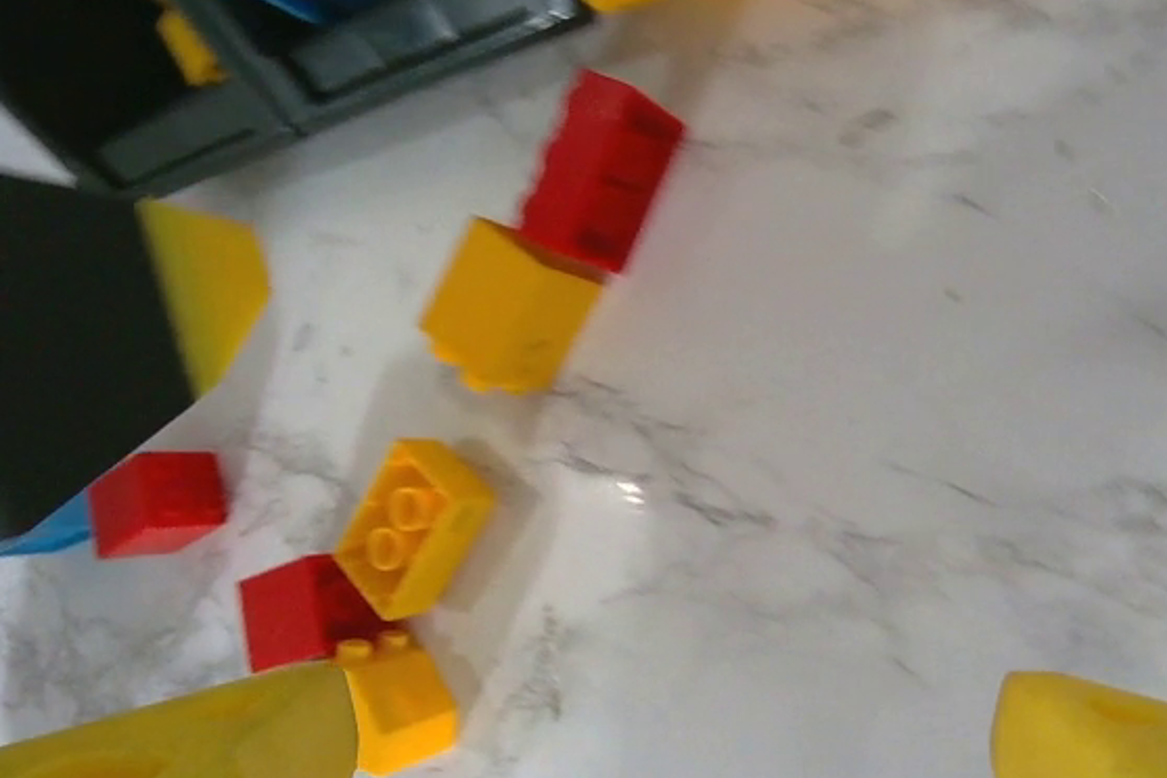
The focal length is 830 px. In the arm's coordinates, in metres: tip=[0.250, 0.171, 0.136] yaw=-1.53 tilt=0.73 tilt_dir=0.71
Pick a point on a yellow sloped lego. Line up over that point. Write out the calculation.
Yellow sloped lego: pixel (425, 511)
Spot straight below the gripper: (926, 595)
Error right in the picture ≈ -0.145 m
Error up in the picture ≈ 0.019 m
Picture right, in the arm's axes = (cos(yaw), sin(yaw)) = (cos(-1.53), sin(-1.53)) = (0.041, -0.999)
Picture up, in the arm's axes = (-sin(yaw), cos(yaw)) = (0.999, 0.041)
Move = error right × picture right + error up × picture up = -0.145 × (0.041, -0.999) + 0.019 × (0.999, 0.041) = (0.013, 0.146) m
New position = tip + move = (0.250, 0.171) + (0.013, 0.146) = (0.263, 0.317) m
Length of the move = √(0.013² + 0.146²) = 0.147 m
Lined up before the move (within 0.02 m)? 0.147 ≥ 0.02, so no
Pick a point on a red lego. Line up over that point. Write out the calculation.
Red lego: pixel (611, 151)
Spot straight below the gripper: (926, 595)
Error right in the picture ≈ -0.069 m
Error up in the picture ≈ 0.114 m
Picture right, in the arm's axes = (cos(yaw), sin(yaw)) = (cos(-1.53), sin(-1.53)) = (0.041, -0.999)
Picture up, in the arm's axes = (-sin(yaw), cos(yaw)) = (0.999, 0.041)
Move = error right × picture right + error up × picture up = -0.069 × (0.041, -0.999) + 0.114 × (0.999, 0.041) = (0.111, 0.074) m
New position = tip + move = (0.250, 0.171) + (0.111, 0.074) = (0.361, 0.245) m
Length of the move = √(0.111² + 0.074²) = 0.133 m
Lined up before the move (within 0.02 m)? 0.133 ≥ 0.02, so no
